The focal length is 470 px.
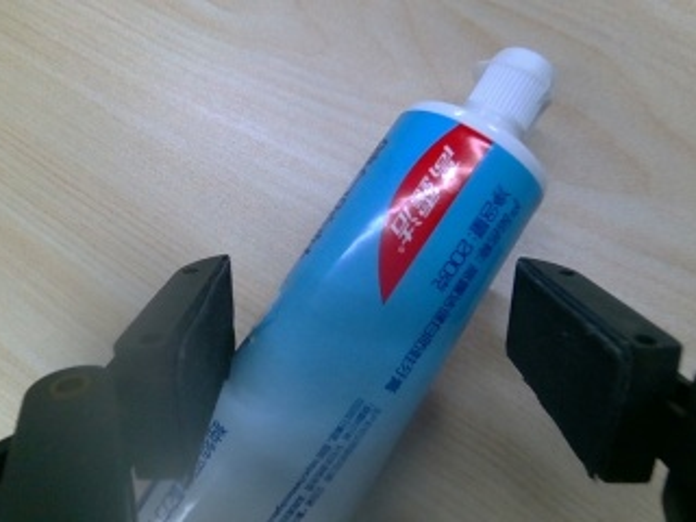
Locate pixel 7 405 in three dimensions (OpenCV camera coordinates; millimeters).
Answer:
(-102, 43, 137)

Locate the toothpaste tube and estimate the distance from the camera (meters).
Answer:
[381, 327], 0.094 meters

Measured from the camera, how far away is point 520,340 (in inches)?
3.62

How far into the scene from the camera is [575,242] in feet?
0.41

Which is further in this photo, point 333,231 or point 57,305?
point 57,305

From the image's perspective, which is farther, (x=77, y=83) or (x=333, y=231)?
(x=77, y=83)

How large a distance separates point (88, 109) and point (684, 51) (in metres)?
0.17

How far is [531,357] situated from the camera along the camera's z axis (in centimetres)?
8.8

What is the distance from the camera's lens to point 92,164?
0.471 ft

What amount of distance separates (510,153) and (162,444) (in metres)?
0.08

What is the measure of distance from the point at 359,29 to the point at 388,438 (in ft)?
0.37

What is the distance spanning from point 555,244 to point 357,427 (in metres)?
0.07

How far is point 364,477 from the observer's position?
8.4cm

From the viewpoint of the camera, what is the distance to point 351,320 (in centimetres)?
9.2

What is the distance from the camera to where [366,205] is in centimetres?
8.6

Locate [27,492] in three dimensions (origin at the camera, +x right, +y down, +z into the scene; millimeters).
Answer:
(-32, 23, 46)

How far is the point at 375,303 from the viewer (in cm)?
9.3

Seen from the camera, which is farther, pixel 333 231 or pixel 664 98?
pixel 664 98
